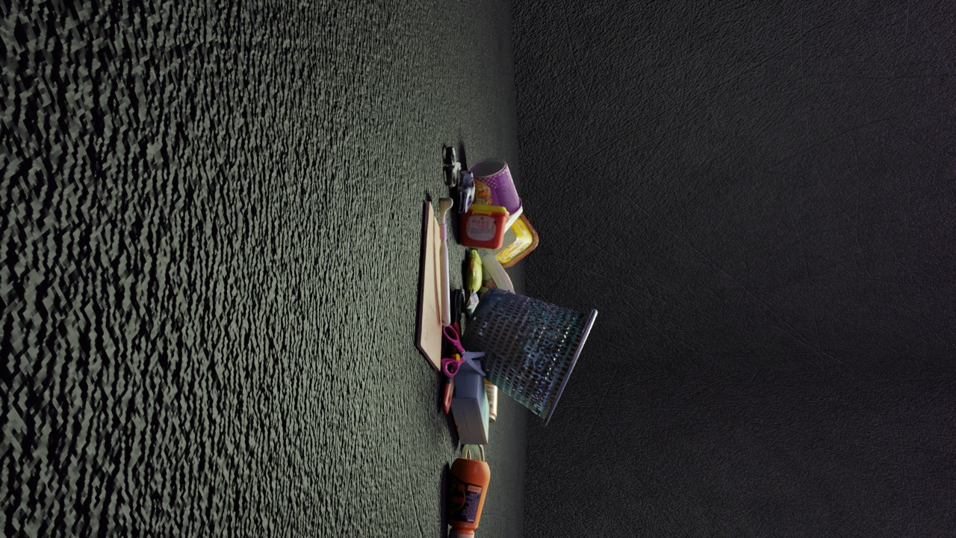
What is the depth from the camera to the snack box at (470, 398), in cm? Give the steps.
Edges: (466, 363), (466, 444)
Physical size across the line of sight ≈ 14.1 cm
Size in pixels = 444 - 363 = 81 px
Focal length ≈ 690 px
Distance from the camera = focal length * physical size / size in pixels = 690 * 14.1 / 81 = 120.1 cm
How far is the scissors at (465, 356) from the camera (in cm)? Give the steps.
Edges: (450, 324), (450, 377)
Physical size across the line of sight ≈ 8.4 cm
Size in pixels = 377 - 324 = 53 px
Distance from the camera = focal length * physical size / size in pixels = 690 * 8.4 / 53 = 109.4 cm
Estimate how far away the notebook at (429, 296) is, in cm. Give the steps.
Edges: (429, 200), (429, 363)
Physical size across the line of sight ≈ 23.3 cm
Size in pixels = 363 - 200 = 163 px
Distance from the camera = focal length * physical size / size in pixels = 690 * 23.3 / 163 = 98.6 cm
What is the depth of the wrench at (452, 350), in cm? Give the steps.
Edges: (454, 289), (450, 410)
Physical size across the line of sight ≈ 20.1 cm
Size in pixels = sqrt((454 - 450)^2 + (410 - 289)^2) = 121 px
Distance from the camera = focal length * physical size / size in pixels = 690 * 20.1 / 121 = 114.6 cm
